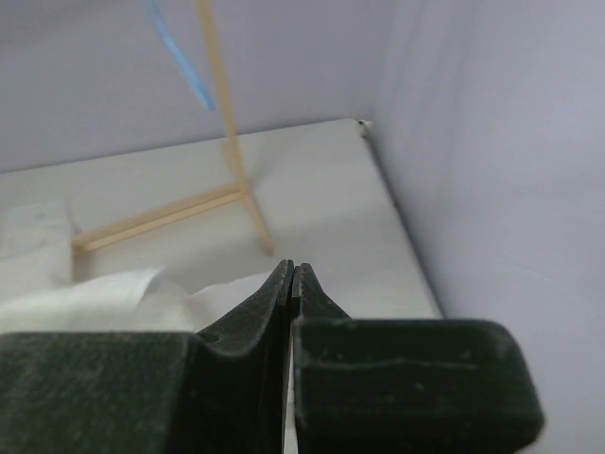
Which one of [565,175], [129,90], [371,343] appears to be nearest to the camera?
[371,343]

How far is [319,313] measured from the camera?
0.09m

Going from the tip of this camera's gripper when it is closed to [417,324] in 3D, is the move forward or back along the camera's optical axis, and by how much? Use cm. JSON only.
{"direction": "back", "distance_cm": 11.4}

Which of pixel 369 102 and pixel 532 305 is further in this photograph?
pixel 369 102

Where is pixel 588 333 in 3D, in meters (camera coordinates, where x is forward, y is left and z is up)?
(0.361, -0.274, -0.107)

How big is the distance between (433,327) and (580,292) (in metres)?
0.42

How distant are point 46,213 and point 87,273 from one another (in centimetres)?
16.3

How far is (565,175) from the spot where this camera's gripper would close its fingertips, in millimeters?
328

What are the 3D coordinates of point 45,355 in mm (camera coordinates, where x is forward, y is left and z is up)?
(32, 23, -12)

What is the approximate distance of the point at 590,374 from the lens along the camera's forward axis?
0.37 metres

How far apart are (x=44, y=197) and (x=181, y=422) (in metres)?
0.84

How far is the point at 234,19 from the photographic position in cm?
58.9

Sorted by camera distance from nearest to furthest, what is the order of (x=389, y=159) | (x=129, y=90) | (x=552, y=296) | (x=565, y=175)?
(x=565, y=175), (x=552, y=296), (x=129, y=90), (x=389, y=159)

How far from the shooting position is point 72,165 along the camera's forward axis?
743 mm

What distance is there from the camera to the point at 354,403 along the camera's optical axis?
3.0cm

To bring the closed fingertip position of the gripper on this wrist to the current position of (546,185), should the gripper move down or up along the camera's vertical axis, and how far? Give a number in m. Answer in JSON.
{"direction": "up", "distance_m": 0.056}

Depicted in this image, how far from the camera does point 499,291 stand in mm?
485

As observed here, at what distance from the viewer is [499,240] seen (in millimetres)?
468

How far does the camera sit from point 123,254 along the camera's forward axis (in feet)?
2.10

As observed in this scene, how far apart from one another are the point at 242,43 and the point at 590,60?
1.639 feet

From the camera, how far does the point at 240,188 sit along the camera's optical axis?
2.254 ft

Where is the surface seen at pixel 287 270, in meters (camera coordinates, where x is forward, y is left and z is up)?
(0.132, 0.008, -0.017)

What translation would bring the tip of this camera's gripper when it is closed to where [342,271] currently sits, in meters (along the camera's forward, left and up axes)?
(0.490, -0.060, -0.065)

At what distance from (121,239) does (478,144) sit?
591mm

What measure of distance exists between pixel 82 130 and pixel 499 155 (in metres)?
0.71

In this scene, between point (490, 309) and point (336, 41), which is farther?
point (336, 41)

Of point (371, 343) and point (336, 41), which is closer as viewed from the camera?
point (371, 343)
